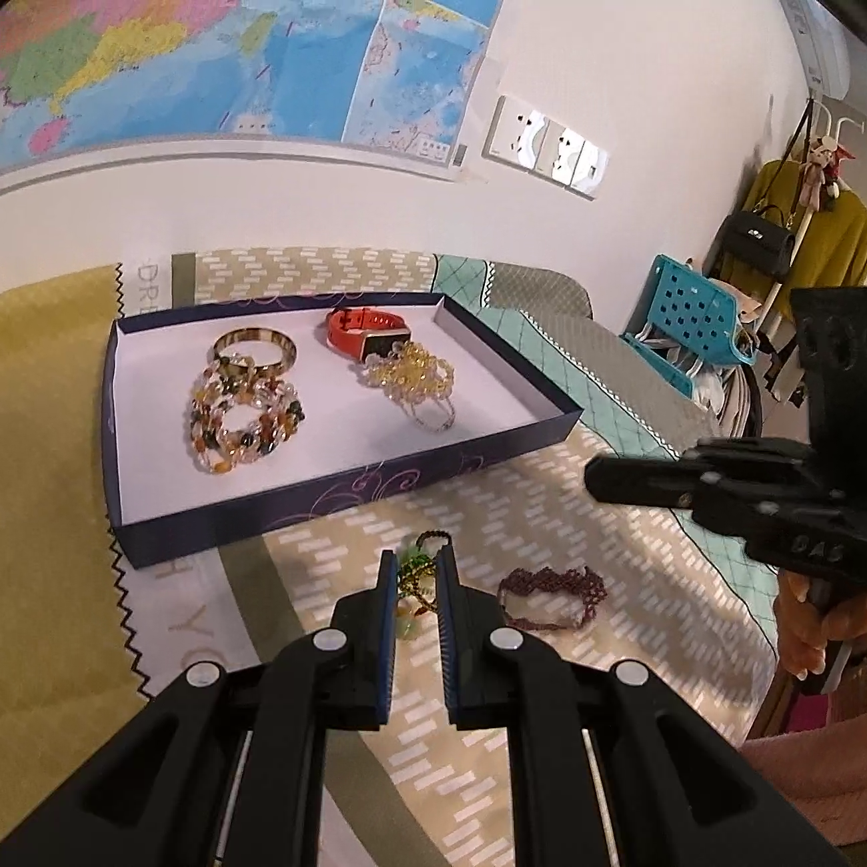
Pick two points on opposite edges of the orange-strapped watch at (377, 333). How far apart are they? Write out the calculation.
Actual size: about 6.4 cm
Edges: (327, 336), (410, 332)
Apparent size = sqrt((410 - 327)^2 + (336 - 332)^2) = 83 px
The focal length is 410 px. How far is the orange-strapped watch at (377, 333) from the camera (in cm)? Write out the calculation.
Depth = focal length * actual size / apparent size = 410 * 6.4 / 83 = 31.6 cm
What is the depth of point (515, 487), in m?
0.251
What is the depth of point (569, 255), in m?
0.584
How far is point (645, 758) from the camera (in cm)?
4.5
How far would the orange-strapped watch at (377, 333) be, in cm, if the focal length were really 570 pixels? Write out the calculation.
Depth = focal length * actual size / apparent size = 570 * 6.4 / 83 = 44.0 cm
